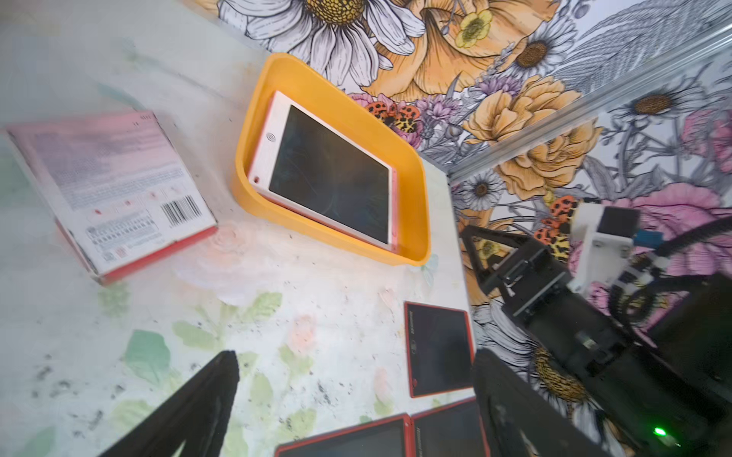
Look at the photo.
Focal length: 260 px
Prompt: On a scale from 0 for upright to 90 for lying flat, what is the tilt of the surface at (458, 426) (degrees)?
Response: 89 deg.

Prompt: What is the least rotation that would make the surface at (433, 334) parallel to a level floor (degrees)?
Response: 1 deg.

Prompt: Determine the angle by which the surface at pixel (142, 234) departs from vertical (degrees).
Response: 88 deg.

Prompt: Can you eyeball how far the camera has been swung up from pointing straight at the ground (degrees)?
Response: 46 deg.

